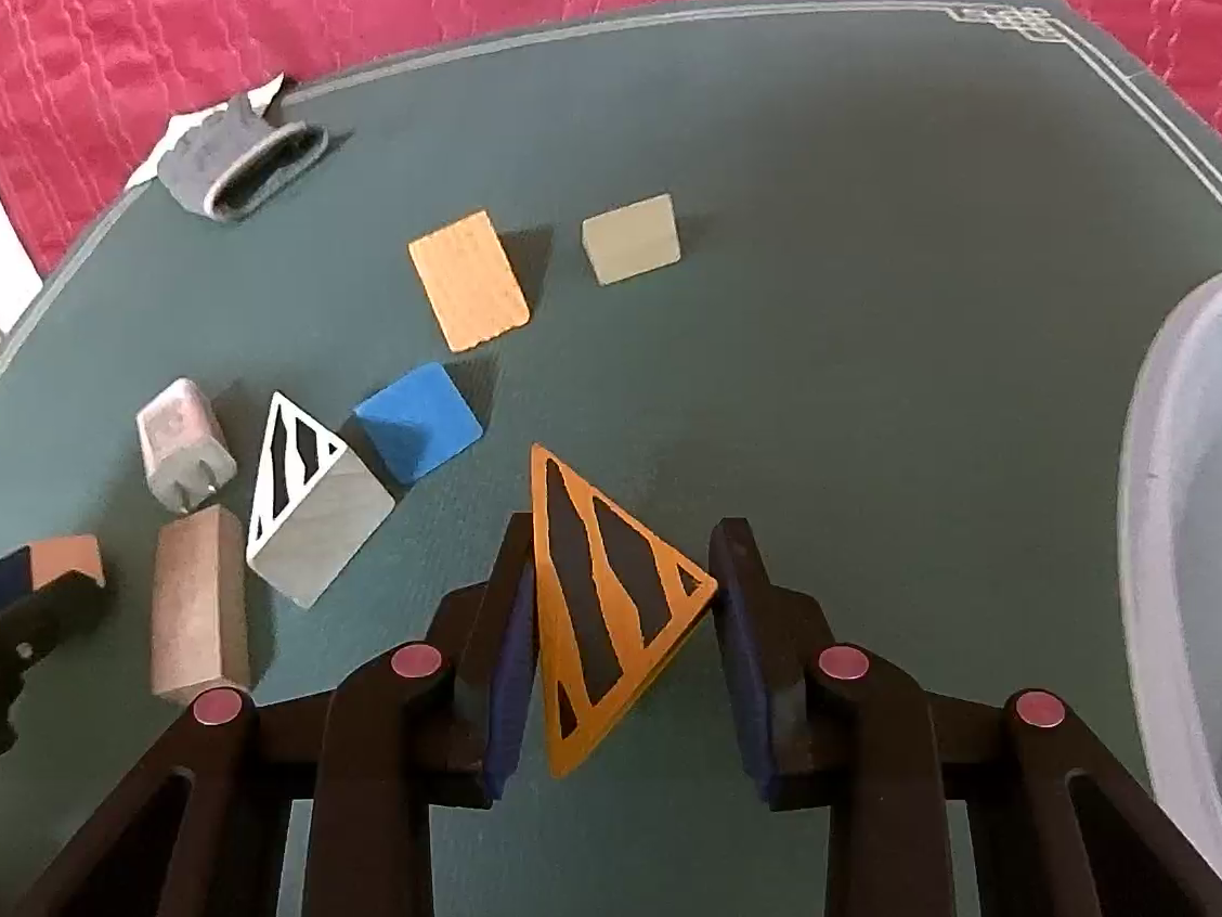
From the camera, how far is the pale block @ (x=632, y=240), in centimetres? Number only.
21.9
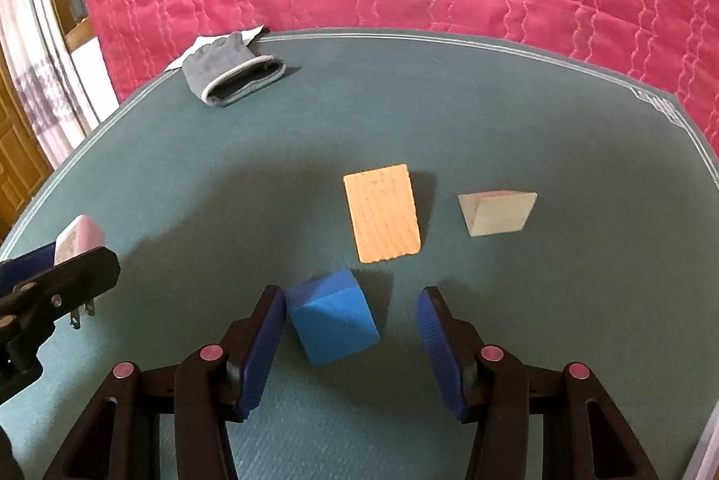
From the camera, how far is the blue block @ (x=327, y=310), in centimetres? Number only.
11.2
